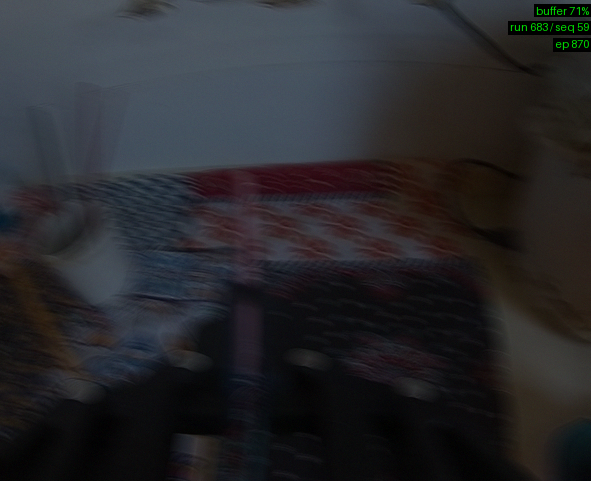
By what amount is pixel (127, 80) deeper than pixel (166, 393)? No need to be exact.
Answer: 26 cm
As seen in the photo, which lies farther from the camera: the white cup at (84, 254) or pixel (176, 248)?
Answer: pixel (176, 248)
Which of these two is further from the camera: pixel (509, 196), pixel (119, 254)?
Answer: pixel (509, 196)
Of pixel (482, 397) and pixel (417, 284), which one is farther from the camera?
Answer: pixel (417, 284)
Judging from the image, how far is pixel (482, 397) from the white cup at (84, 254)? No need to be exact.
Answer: 39 cm
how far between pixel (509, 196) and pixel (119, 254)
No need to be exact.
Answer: 48 cm
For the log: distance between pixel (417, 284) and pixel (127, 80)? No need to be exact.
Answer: 39 cm
